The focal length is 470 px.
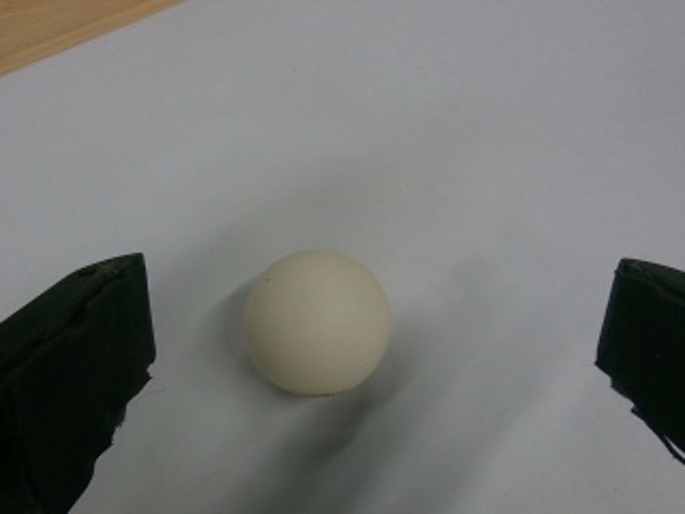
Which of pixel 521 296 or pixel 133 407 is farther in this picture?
pixel 521 296

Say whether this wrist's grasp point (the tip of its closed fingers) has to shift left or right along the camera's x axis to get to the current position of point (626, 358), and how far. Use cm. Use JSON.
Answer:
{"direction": "right", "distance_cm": 3.7}

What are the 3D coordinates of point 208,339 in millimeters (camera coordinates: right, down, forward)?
(-42, 26, 143)

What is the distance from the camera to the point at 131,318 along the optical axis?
82 millimetres

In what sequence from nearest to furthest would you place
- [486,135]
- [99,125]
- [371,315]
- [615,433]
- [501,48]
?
1. [371,315]
2. [615,433]
3. [99,125]
4. [486,135]
5. [501,48]

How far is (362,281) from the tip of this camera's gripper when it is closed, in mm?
6

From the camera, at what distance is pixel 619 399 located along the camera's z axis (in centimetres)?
15.1

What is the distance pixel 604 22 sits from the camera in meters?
0.251

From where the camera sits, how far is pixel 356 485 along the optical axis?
0.423 feet

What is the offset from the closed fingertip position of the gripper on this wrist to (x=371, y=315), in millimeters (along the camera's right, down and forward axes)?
(0, 7, 5)

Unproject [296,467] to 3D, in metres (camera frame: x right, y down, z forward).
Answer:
(-0.013, 0.059, 0.129)

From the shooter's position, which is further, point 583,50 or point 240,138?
point 583,50

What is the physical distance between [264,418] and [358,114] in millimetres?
127

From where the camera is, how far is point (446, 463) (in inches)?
5.30

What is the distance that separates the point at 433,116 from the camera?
20.1 cm

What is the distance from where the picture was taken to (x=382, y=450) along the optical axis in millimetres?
134

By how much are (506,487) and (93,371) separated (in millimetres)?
116

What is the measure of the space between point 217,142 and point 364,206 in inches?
2.48

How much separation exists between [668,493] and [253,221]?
0.155 meters

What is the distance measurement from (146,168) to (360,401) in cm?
11.3

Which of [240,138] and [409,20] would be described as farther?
[409,20]

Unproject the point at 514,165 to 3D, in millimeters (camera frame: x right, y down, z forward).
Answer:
(71, -38, 193)

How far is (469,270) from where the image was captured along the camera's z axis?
0.547 feet

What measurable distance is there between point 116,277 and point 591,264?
0.163 m

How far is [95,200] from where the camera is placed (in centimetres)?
16.1

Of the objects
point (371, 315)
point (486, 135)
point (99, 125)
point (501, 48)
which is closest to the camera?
point (371, 315)

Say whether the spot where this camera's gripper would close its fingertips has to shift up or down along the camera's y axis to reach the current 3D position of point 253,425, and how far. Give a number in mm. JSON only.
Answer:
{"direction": "down", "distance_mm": 41}
